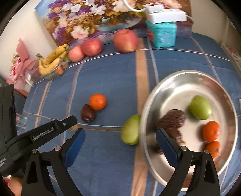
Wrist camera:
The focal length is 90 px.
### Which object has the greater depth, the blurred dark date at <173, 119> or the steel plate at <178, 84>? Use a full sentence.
In this photo, of the blurred dark date at <173, 119> and the steel plate at <178, 84>, the more distant one is the steel plate.

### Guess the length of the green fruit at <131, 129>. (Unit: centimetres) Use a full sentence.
The physical length of the green fruit at <131, 129> comes to roughly 4.7 cm.

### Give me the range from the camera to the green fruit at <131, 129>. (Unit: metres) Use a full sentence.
The green fruit at <131, 129> is at a depth of 0.139 m.

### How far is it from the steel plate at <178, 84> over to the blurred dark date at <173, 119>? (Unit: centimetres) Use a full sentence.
The distance from the steel plate at <178, 84> to the blurred dark date at <173, 119> is 7.7 cm.

